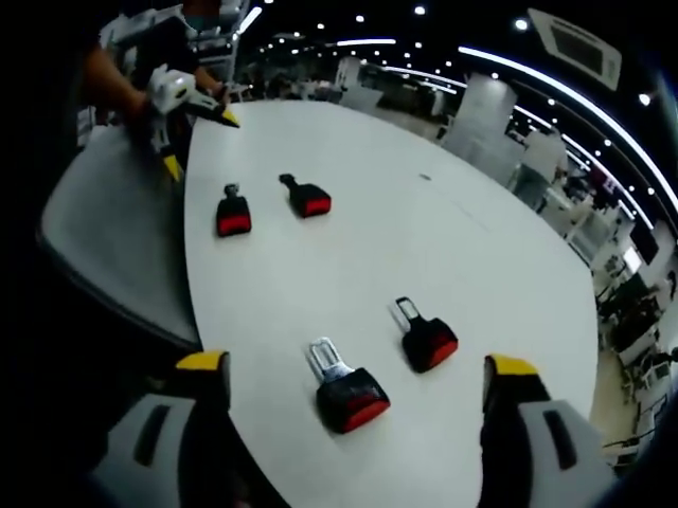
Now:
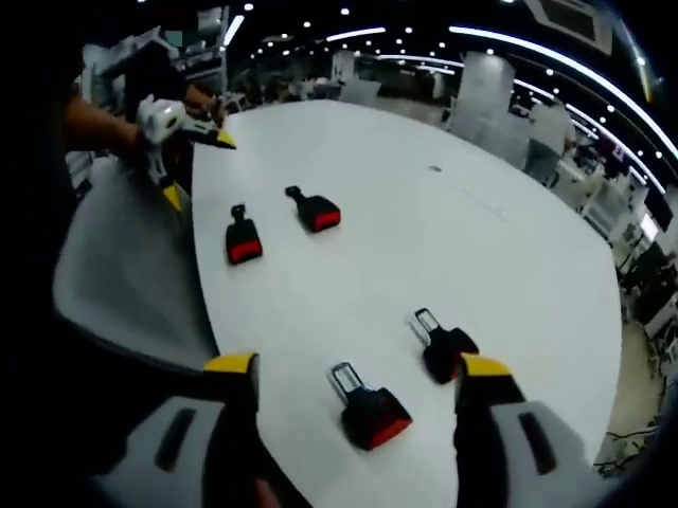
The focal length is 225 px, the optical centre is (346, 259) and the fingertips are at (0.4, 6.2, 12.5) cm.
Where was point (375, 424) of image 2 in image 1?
[351, 405]
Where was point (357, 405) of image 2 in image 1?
[333, 384]
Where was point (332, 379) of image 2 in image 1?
[308, 355]
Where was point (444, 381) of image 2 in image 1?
[423, 369]
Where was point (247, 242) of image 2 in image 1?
[237, 217]
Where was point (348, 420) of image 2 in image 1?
[322, 400]
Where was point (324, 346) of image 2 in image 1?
[302, 324]
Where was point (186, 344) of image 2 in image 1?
[163, 302]
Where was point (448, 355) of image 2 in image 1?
[428, 344]
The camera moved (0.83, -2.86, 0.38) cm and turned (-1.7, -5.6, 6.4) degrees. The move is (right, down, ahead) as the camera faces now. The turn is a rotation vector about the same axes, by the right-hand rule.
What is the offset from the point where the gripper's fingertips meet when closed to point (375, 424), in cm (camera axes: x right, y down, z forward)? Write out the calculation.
Same point in image 1: (351, 405)
Lens distortion: too large to triangulate
Depth by eye ≈ 14.2 cm
Right of the camera ≈ 2.3 cm
Down from the camera ≈ 13.1 cm
From the fingertips = (right, down, depth) − fingertips = (2.3, 13.1, 14.2) − (0.4, 6.2, 12.5) = (1.9, 6.9, 1.7) cm
Between the fingers? no
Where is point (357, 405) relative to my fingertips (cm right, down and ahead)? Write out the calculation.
Same point in image 1: (333, 384)
Lens distortion: too large to triangulate
Depth by eye ≈ 15.9 cm
Right of the camera ≈ 1.0 cm
Down from the camera ≈ 12.2 cm
From the fingertips = (right, down, depth) − fingertips = (1.0, 12.2, 15.9) − (0.4, 6.2, 12.5) = (0.6, 6.0, 3.4) cm
Between the fingers? no
